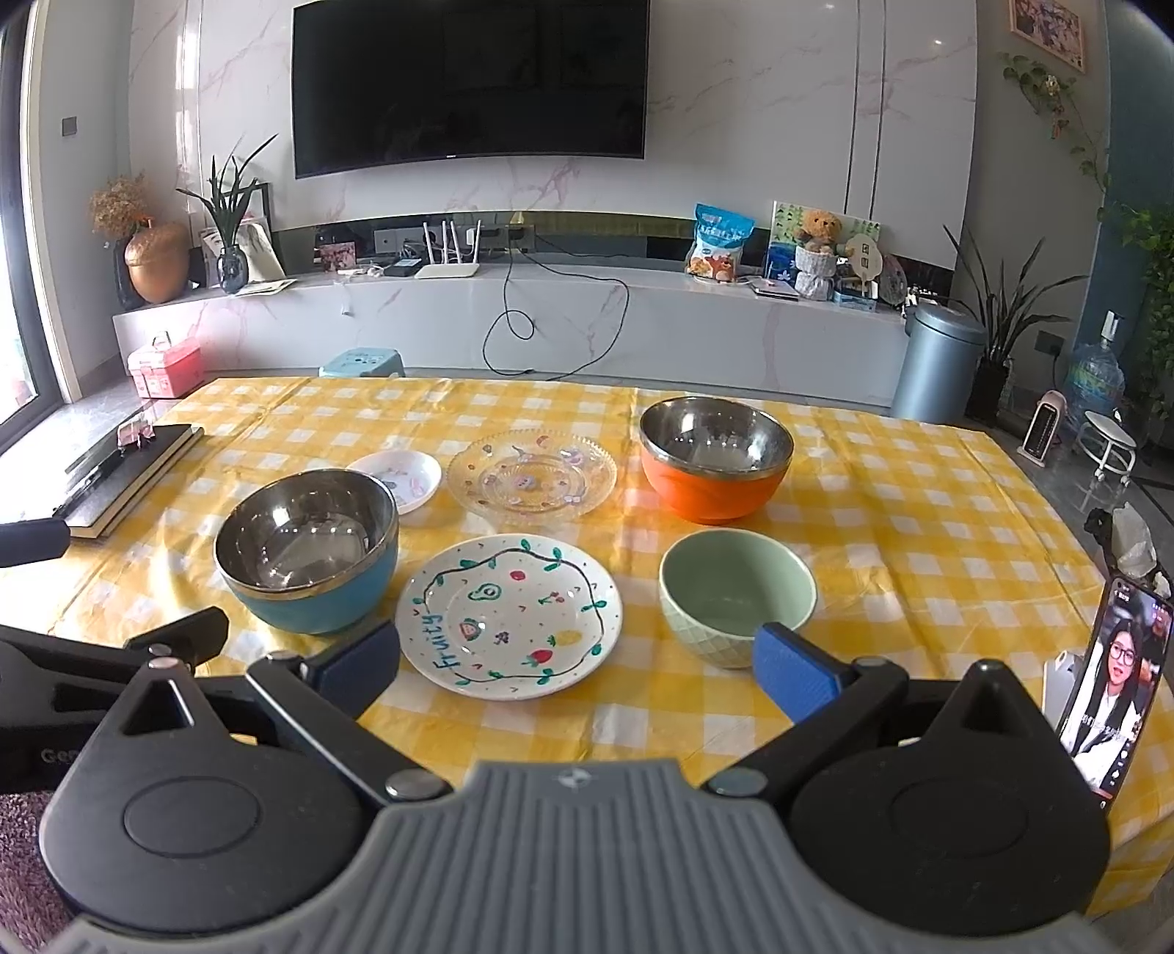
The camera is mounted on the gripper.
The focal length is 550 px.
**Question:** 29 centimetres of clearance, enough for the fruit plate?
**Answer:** Yes.

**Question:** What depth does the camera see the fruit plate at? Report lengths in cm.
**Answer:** 35

